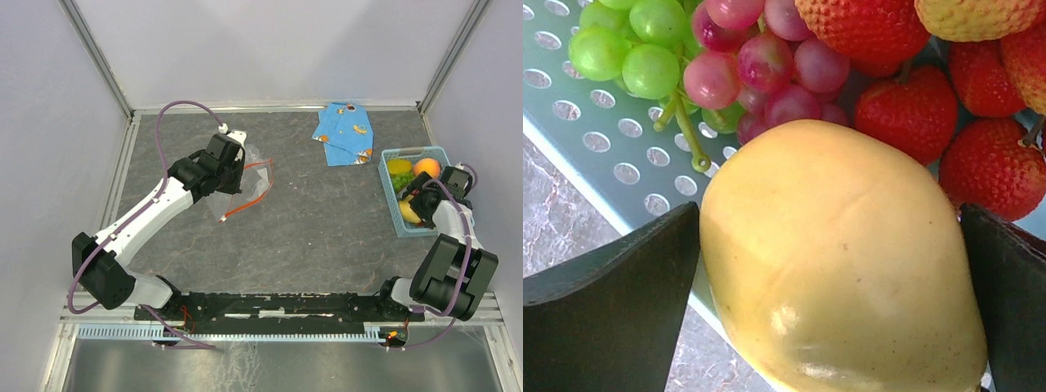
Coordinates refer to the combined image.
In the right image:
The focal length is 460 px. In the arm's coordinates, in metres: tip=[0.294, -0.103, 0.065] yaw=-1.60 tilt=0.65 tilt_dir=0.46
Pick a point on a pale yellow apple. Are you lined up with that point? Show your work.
Pale yellow apple: at (833, 228)
Going straight down, the gripper lands at: (827, 209)
Gap right in the picture ≈ 0.017 m
Gap up in the picture ≈ 0.015 m (as if seen from straight overhead; perspective puts the point's pixel below the landing spot)
Picture right, in the arm's axes = (cos(yaw), sin(yaw)) = (cos(-1.60), sin(-1.60)) = (-0.029, -1.000)
Picture up, in the arm's axes = (-sin(yaw), cos(yaw)) = (1.000, -0.029)
Move = gap right × picture right + gap up × picture up = 0.017 × (-0.029, -1.000) + 0.015 × (1.000, -0.029) = (0.015, -0.017) m
Target = tip + move = (0.294, -0.103) + (0.015, -0.017) = (0.309, -0.120) m
Length of the move = √(0.015² + (-0.017)²) = 0.023 m
Lined up (within 0.02 m)? 0.023 ≥ 0.02, so no
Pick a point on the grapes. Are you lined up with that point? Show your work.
Grapes: at (694, 4)
Going straight down, the gripper lands at: (827, 209)
Gap right in the picture ≈ -0.051 m
Gap up in the picture ≈ 0.064 m
Picture right, in the arm's axes = (cos(yaw), sin(yaw)) = (cos(-1.60), sin(-1.60)) = (-0.029, -1.000)
Picture up, in the arm's axes = (-sin(yaw), cos(yaw)) = (1.000, -0.029)
Move = gap right × picture right + gap up × picture up = -0.051 × (-0.029, -1.000) + 0.064 × (1.000, -0.029) = (0.065, 0.049) m
Target = tip + move = (0.294, -0.103) + (0.065, 0.049) = (0.359, -0.054) m
Length of the move = √(0.065² + 0.049²) = 0.081 m
Lined up (within 0.02 m)? 0.081 ≥ 0.02, so no
